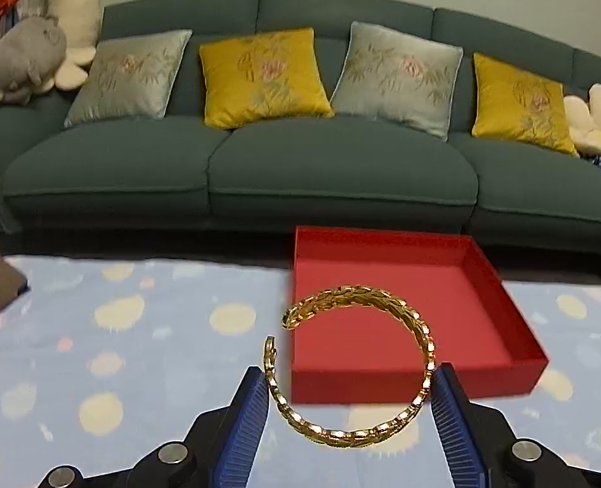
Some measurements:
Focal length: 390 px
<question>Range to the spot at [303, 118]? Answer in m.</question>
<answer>1.227</answer>
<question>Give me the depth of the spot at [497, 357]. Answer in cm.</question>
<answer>37.5</answer>
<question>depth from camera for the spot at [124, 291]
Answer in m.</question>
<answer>0.450</answer>
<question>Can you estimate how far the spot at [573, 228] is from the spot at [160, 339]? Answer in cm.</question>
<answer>111.6</answer>
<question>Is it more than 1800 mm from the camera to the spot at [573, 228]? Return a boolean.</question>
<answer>false</answer>
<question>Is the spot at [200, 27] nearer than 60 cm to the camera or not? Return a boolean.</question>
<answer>false</answer>
